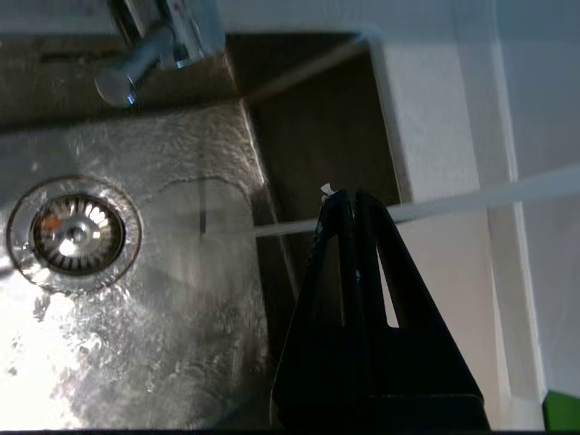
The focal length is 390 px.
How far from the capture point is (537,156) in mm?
458

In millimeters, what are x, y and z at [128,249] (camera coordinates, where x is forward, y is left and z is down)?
(446, 179, 36)

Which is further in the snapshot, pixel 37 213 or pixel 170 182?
pixel 170 182

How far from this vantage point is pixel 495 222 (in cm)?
52.1

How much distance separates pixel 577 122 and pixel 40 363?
0.61 m

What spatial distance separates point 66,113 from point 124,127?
75 mm

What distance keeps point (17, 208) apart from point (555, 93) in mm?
584

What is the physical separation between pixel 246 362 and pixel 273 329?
5.8 cm

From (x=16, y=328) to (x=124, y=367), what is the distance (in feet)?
0.35

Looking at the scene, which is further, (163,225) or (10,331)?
(163,225)

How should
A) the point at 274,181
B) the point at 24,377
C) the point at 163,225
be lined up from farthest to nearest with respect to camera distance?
the point at 274,181, the point at 163,225, the point at 24,377

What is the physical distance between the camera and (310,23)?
371 millimetres

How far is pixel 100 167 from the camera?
1.453ft

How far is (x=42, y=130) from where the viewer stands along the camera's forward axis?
412mm

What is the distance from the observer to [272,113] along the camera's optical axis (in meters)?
0.52

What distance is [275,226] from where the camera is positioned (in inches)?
21.74

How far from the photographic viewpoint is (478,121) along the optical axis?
0.49m

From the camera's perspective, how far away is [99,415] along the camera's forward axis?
40.1 centimetres

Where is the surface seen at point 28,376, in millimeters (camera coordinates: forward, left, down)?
(375, 243, 148)

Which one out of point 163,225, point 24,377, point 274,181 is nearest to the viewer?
point 24,377

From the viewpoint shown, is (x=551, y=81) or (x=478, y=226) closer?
(x=551, y=81)

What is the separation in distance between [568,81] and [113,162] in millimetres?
517

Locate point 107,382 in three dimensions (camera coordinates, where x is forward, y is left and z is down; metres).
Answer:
(0.410, 0.187, 0.170)
